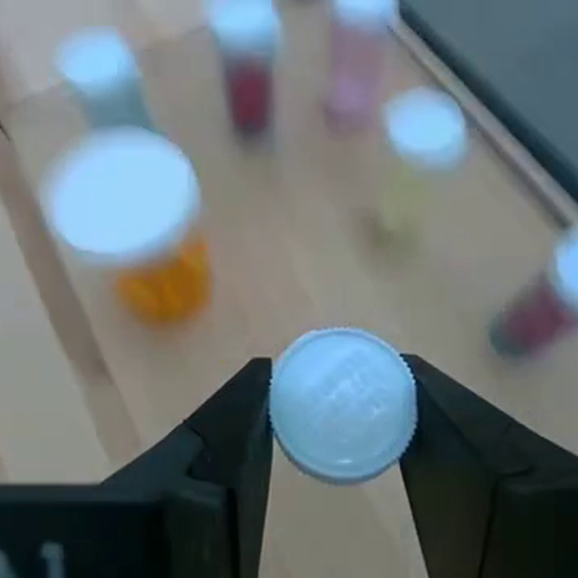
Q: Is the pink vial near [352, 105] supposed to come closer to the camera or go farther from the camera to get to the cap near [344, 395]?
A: closer
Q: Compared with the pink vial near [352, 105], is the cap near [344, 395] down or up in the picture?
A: down
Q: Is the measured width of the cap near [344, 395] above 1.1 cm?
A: yep
